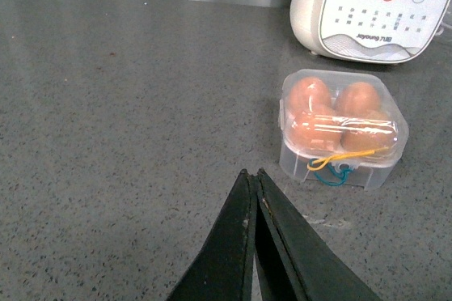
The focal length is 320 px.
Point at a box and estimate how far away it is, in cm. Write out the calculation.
Pixel: (340, 116)
Edge pixels: (280, 122), (408, 136)
Size in pixels = sqrt((408 - 280)^2 + (136 - 122)^2) = 129 px
Physical size: about 10.2 cm
Depth = focal length * physical size / size in pixels = 320 * 10.2 / 129 = 25.3 cm
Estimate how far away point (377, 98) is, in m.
0.290
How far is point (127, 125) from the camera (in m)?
0.340
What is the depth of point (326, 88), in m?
0.307
